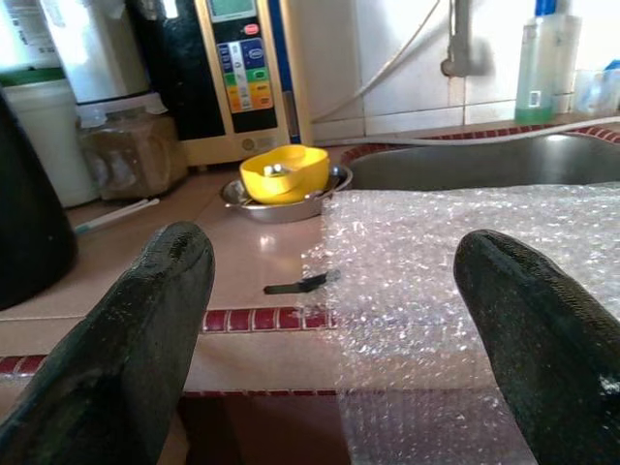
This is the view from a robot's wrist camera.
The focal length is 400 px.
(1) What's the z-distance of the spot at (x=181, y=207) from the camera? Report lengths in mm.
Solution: 540 millimeters
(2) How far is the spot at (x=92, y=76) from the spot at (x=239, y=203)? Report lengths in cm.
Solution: 28.3 centimeters
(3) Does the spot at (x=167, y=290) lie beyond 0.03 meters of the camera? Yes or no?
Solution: yes
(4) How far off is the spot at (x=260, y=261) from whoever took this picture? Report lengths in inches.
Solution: 14.8 inches
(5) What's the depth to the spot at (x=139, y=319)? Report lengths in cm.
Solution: 6.4 centimeters
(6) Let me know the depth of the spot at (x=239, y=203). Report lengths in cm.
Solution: 46.8 centimeters
